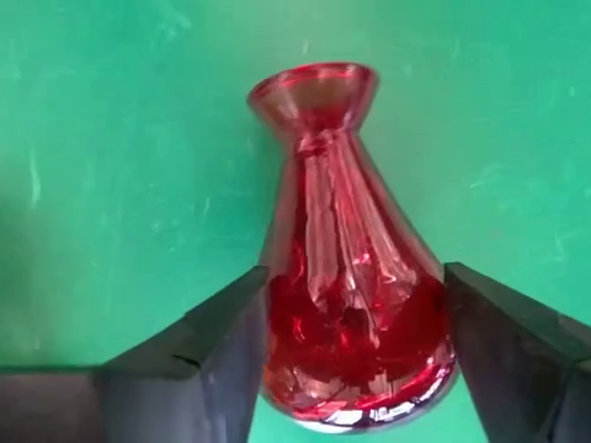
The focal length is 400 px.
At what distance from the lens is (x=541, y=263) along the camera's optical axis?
0.162 metres

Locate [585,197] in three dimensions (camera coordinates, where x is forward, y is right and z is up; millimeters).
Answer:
(159, 120, 10)

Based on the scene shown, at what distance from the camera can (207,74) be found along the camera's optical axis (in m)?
0.141

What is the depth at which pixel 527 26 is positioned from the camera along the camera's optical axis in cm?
14.6

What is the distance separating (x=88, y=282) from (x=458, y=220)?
0.145m

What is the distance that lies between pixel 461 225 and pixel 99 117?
0.142 m

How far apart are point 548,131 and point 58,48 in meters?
0.183

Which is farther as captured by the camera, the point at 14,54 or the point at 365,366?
the point at 14,54

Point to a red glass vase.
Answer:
(349,307)

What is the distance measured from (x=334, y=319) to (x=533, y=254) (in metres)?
0.113

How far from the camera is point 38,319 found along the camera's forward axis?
5.97 inches

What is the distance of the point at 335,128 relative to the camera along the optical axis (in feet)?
0.345

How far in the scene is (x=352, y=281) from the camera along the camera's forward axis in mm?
94

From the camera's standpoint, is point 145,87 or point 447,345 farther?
point 145,87

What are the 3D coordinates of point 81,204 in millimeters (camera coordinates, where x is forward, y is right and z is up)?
(146, -77, 6)

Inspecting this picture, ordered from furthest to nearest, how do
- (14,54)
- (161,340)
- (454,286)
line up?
1. (14,54)
2. (454,286)
3. (161,340)

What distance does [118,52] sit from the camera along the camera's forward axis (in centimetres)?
13.8

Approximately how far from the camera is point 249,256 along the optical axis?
0.500 ft
